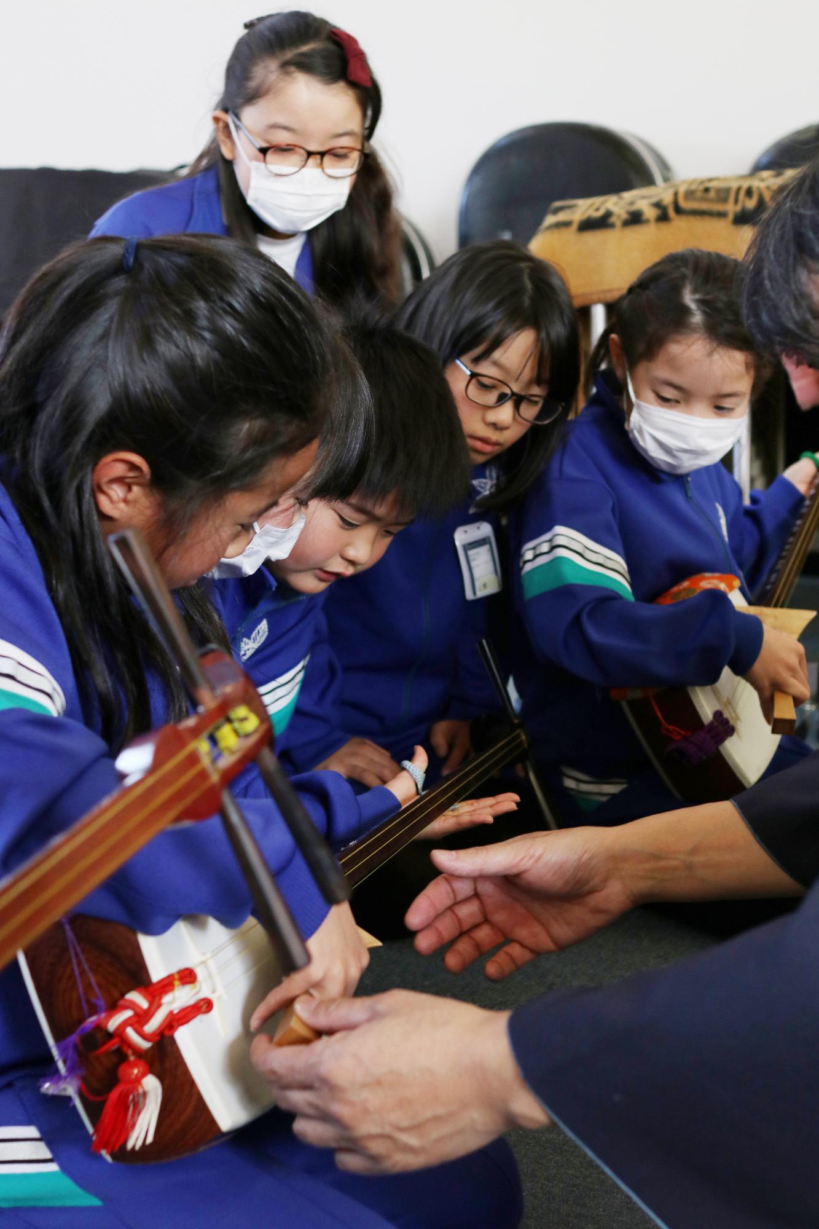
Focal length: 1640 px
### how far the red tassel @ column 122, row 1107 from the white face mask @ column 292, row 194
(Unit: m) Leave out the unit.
0.995

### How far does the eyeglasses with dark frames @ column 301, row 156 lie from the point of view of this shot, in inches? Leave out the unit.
65.8

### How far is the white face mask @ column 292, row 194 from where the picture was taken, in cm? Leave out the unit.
168.4

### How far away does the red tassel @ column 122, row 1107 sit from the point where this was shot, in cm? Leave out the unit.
101.9

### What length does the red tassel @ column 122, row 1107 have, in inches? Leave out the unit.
2.5

